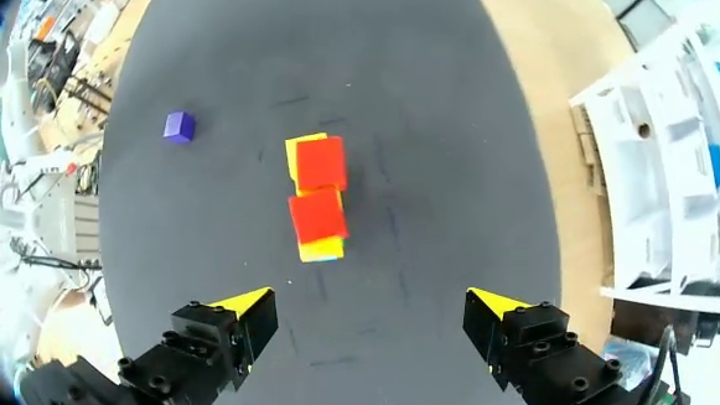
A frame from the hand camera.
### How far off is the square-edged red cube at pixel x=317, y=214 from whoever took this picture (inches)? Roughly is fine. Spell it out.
Six inches.

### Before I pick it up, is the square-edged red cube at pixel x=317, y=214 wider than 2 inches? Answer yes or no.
No.

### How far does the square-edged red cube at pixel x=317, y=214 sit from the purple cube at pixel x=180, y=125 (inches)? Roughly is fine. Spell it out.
Nine inches.

